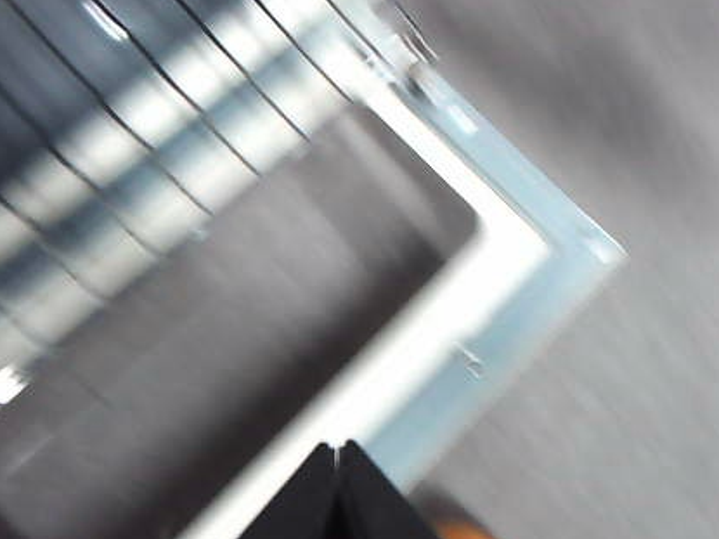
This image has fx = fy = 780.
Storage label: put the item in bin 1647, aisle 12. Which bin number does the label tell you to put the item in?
The label says to put the item in bin 1647.
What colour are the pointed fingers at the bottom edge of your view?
The pointed fingers are black.
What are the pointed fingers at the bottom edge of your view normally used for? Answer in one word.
Grasping
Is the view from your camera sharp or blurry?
The view is blurry, with clear signs of motion blur.
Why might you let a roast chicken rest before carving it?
To help it keep its juices
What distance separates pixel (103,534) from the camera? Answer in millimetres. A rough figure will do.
approx. 312 mm
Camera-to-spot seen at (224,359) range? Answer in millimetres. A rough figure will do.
approx. 337 mm
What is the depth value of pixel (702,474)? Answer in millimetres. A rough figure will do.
approx. 373 mm
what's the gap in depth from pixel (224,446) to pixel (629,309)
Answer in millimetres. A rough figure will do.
approx. 56 mm
